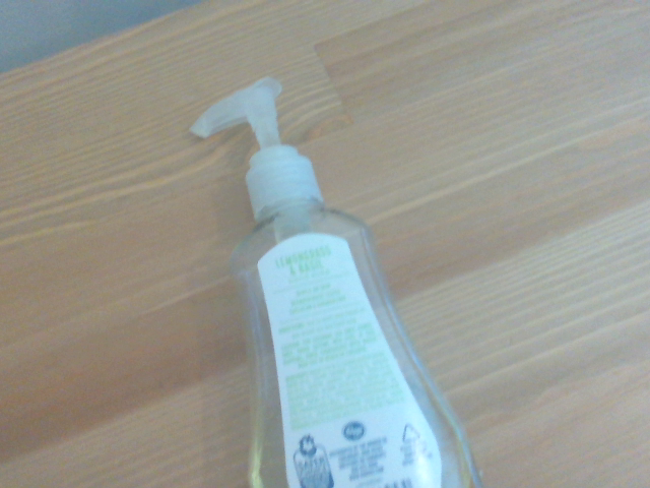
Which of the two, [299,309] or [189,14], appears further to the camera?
[189,14]

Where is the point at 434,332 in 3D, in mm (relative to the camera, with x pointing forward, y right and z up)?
(243, 44, -32)

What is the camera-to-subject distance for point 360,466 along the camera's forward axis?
198mm

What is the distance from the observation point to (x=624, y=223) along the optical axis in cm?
25.6

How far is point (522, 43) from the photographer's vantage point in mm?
284

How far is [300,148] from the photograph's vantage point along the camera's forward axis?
26.8 centimetres

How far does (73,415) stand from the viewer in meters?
0.235

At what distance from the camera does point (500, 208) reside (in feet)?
0.847

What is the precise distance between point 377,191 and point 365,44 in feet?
0.245

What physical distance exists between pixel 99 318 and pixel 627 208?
0.723 feet

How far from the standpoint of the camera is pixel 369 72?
28.0 centimetres

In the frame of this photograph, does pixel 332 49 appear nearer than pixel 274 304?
No

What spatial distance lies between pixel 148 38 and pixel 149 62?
14 millimetres

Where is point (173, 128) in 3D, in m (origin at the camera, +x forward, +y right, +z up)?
(0.272, -0.066, 0.054)

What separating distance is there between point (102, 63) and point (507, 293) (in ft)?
0.676

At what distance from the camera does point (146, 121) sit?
0.273 metres

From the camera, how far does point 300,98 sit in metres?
0.276

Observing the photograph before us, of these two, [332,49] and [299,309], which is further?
[332,49]

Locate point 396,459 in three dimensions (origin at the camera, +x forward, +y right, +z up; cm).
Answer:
(19.9, 2.4, -6.7)

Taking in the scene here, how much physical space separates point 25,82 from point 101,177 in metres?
0.062

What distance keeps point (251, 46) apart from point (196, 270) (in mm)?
110
